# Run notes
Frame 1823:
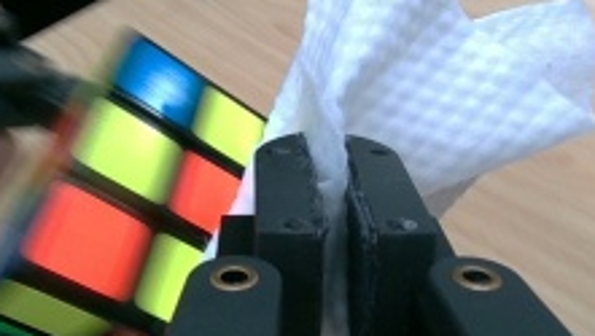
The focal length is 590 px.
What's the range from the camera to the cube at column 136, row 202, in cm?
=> 13.0
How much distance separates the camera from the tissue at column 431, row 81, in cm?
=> 11.6
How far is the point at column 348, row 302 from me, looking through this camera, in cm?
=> 8.9
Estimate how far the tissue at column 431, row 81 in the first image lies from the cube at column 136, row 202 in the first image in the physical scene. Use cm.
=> 6.9
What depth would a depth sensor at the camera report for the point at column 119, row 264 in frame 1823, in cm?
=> 12.2
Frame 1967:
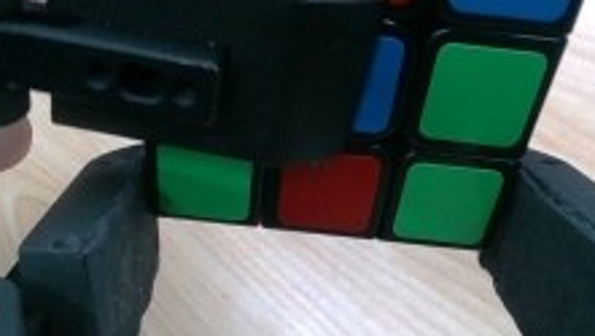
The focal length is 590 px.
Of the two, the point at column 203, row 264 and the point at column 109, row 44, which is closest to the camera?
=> point at column 109, row 44
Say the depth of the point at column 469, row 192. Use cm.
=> 8.8
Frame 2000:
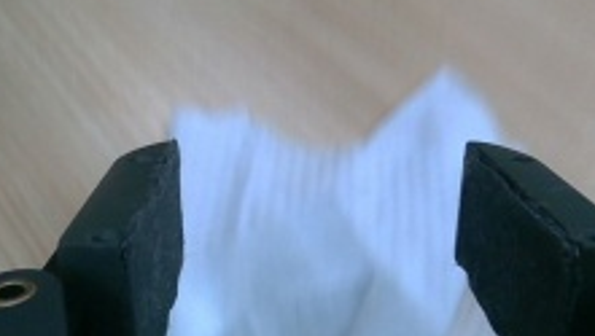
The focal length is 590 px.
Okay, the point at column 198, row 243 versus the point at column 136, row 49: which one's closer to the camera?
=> point at column 198, row 243
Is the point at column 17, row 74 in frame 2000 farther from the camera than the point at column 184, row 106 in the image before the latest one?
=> yes
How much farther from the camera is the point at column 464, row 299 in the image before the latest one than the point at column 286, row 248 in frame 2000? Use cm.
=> 7.1
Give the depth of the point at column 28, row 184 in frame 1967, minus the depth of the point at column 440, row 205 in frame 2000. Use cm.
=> 12.8
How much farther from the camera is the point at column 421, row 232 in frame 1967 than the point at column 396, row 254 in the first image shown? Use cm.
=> 2.0
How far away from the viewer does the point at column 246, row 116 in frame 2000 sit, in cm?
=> 16.2
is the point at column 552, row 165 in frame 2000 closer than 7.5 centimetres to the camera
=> no
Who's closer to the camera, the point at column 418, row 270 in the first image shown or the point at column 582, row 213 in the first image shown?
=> point at column 418, row 270 in the first image shown
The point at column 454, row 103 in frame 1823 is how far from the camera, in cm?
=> 11.5
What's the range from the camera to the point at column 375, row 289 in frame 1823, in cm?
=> 7.4
